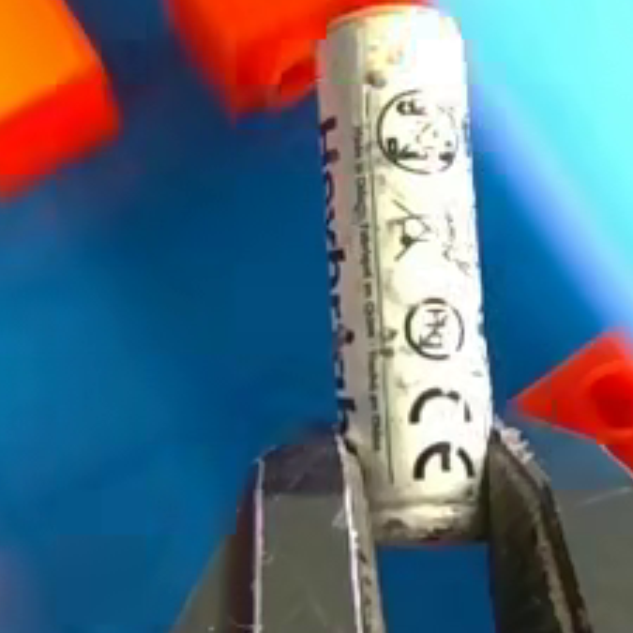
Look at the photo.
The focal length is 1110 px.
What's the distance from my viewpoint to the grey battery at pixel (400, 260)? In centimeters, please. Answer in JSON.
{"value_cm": 9.6}
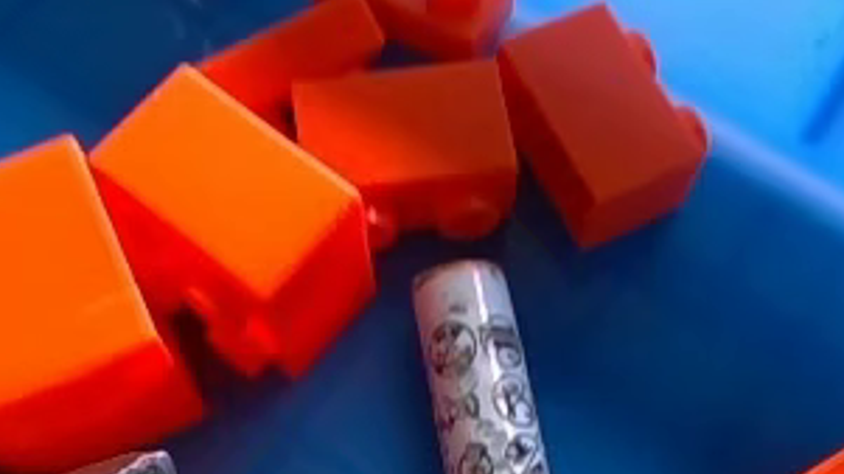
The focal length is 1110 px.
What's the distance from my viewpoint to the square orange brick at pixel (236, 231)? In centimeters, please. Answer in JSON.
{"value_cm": 14.2}
